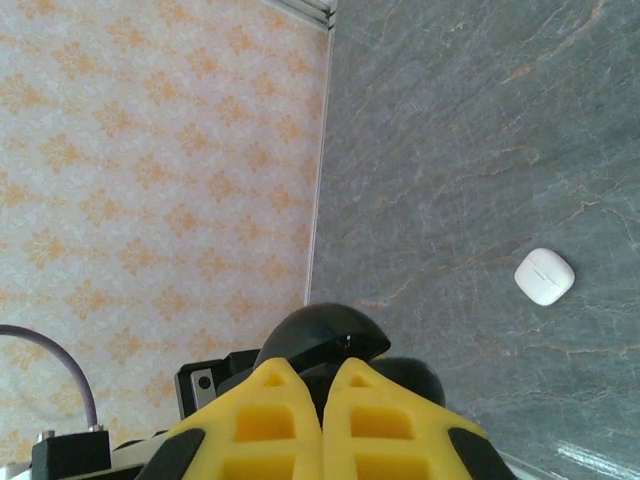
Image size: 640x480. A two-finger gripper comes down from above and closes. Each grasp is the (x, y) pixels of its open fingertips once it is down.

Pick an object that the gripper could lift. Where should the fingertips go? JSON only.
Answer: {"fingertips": [[522, 300], [574, 250]]}

